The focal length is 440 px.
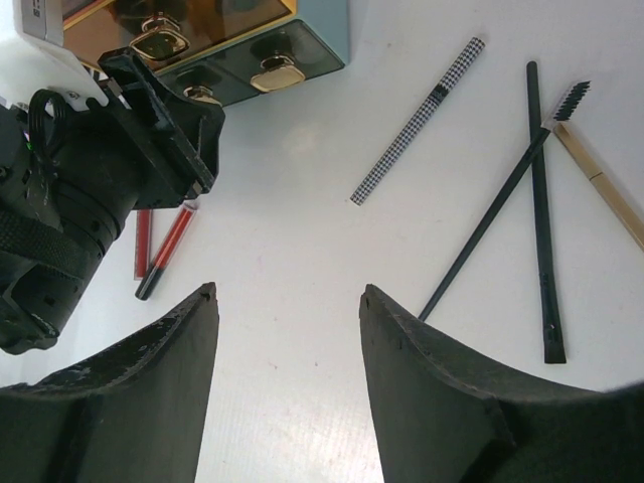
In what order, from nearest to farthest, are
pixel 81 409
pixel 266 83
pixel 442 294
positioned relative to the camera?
pixel 81 409 < pixel 442 294 < pixel 266 83

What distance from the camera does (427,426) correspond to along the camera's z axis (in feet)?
0.261

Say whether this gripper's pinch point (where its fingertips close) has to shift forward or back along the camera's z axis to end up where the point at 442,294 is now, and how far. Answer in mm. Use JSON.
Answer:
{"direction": "forward", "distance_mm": 127}

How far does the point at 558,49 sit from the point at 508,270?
13.2 cm

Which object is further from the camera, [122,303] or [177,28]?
[122,303]

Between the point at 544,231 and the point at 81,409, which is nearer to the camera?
the point at 81,409

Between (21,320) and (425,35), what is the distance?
0.297 meters

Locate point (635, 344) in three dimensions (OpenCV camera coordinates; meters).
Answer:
(0.157, 0.052, 0.227)

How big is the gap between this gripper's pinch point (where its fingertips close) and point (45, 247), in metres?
0.105

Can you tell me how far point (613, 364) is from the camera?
0.757 feet

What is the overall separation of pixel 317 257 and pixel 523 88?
172 millimetres

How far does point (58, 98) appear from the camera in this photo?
0.665 feet

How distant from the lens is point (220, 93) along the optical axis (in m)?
0.331

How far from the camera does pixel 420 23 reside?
12.01 inches

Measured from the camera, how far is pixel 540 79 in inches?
10.36

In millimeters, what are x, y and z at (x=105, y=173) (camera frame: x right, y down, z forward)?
(-115, -36, 222)

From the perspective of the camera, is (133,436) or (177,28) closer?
(133,436)

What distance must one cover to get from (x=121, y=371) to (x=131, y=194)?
0.617 ft

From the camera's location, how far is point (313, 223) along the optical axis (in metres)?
0.330

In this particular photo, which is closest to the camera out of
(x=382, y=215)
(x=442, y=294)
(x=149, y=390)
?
(x=149, y=390)

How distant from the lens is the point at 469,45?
0.283 m

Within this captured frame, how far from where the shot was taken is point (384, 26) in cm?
31.8

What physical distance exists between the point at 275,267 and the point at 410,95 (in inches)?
6.32

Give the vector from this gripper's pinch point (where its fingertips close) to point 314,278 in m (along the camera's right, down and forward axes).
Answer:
(0.005, 0.010, 0.175)

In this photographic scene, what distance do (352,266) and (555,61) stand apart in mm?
175

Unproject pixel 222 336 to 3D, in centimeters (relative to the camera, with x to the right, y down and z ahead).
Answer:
(-8.4, 8.0, 36.0)

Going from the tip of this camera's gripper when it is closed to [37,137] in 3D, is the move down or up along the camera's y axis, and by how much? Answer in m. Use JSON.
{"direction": "up", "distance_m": 0.063}
